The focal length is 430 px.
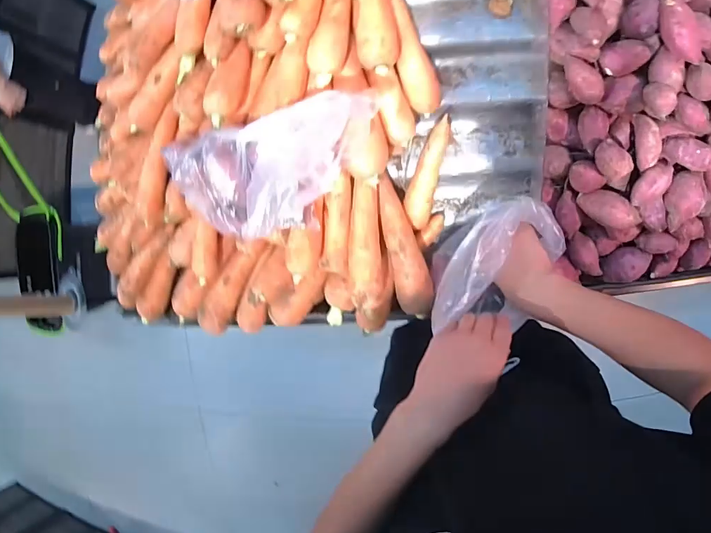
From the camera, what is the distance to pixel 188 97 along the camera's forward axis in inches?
19.54

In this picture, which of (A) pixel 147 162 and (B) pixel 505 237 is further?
(A) pixel 147 162

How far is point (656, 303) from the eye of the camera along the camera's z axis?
6.008 feet

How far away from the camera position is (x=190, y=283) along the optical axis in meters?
0.65

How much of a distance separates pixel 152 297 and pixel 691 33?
0.85 m

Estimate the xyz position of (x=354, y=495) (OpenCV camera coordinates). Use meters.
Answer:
(-0.010, 0.244, 0.414)

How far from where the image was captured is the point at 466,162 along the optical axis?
0.57 meters

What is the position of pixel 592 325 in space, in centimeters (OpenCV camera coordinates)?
(26.9, 7.2, 44.0)

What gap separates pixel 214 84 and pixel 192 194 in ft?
0.44

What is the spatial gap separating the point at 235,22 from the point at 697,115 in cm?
54.9

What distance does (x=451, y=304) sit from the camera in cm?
48.4

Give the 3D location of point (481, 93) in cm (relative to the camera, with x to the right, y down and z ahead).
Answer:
(16.0, -22.8, 51.7)

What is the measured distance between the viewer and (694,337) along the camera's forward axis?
14.41 inches

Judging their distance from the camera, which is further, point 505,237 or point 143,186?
point 143,186

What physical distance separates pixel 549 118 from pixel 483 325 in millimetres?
267

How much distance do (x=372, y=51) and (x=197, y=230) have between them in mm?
353

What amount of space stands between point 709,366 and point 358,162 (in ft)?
1.54

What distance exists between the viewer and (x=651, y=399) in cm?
41.0

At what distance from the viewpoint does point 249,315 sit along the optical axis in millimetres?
637

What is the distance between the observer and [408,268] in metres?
0.57
